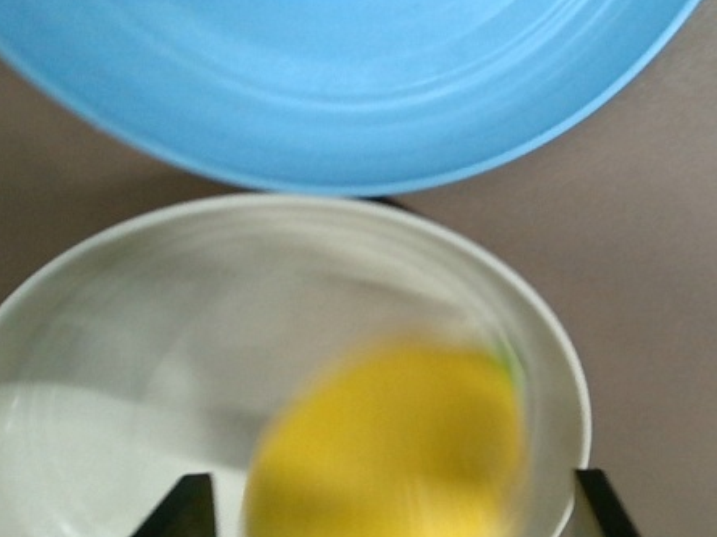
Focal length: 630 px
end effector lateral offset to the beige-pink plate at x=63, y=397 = 10.4 centimeters left
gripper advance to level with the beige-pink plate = 2.9 centimeters
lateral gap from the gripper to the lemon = 0.4 centimeters left
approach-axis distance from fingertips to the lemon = 2.9 centimeters
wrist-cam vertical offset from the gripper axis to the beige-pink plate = 1.2 centimeters up
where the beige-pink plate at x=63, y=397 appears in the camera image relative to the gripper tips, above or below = above
